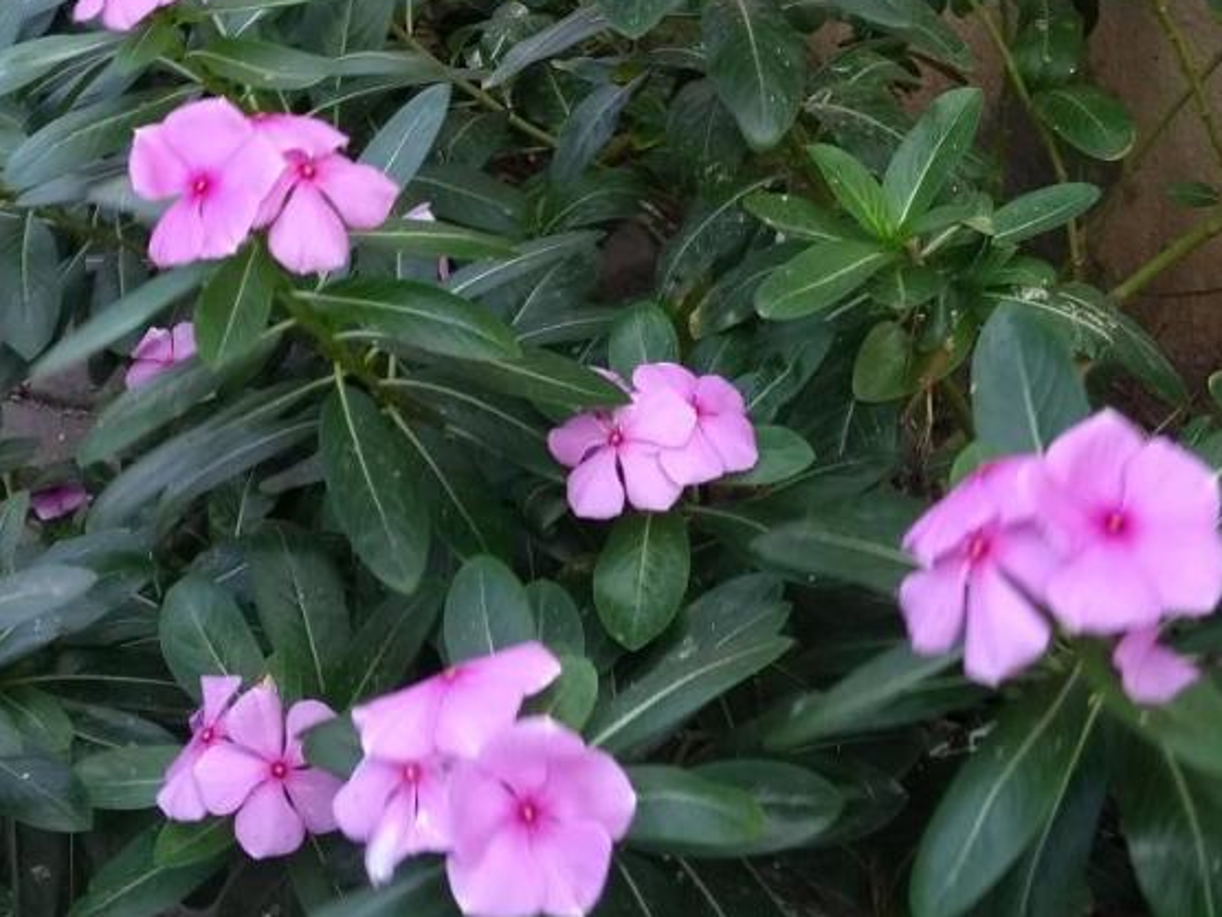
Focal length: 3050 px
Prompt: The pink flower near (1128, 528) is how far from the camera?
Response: approx. 561 mm

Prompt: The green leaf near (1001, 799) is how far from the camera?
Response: approx. 601 mm

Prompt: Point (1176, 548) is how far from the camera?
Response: approx. 557 mm

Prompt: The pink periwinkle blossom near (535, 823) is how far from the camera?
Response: approx. 622 mm

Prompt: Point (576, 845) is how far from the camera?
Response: approx. 620 mm

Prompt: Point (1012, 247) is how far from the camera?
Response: approx. 778 mm

